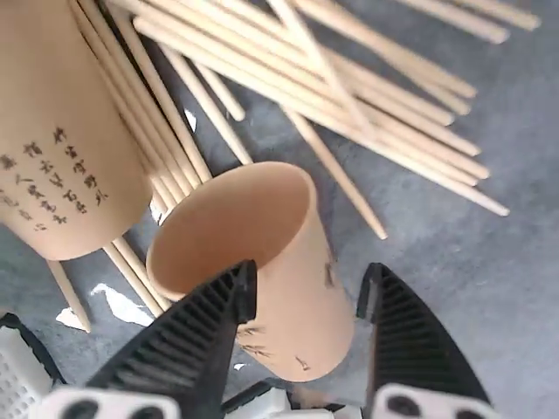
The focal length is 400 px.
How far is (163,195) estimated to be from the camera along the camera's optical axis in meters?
0.201

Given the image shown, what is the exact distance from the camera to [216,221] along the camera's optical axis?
188mm

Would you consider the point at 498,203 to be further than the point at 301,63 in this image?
Yes

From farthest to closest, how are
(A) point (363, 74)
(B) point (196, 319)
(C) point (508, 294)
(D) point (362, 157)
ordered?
(C) point (508, 294), (D) point (362, 157), (A) point (363, 74), (B) point (196, 319)

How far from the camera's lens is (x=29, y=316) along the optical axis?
0.813ft

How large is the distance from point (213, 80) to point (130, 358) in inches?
4.92

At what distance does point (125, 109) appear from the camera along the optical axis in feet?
0.605

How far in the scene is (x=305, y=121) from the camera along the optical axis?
0.181 meters

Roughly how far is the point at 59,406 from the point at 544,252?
0.236 meters

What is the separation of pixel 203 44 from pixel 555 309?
0.244 m

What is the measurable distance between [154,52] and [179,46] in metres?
0.018

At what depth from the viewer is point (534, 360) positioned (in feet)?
0.831

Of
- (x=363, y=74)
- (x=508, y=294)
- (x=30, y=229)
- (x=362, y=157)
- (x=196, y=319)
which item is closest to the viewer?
(x=196, y=319)

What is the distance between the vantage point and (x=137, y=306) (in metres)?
0.242

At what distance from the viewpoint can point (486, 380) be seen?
26.2 centimetres

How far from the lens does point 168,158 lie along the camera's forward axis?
19.4cm

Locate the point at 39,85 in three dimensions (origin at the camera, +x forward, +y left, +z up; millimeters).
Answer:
(125, 74, 38)

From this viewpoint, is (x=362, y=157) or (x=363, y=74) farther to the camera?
(x=362, y=157)

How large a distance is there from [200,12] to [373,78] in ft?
0.252

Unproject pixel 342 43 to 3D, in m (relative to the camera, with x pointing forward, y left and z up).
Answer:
(0.172, -0.029, 0.070)

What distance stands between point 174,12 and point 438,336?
15.1cm

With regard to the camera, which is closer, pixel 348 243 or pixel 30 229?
pixel 30 229

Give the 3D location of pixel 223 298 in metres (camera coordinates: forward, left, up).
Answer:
(0.112, 0.014, -0.027)
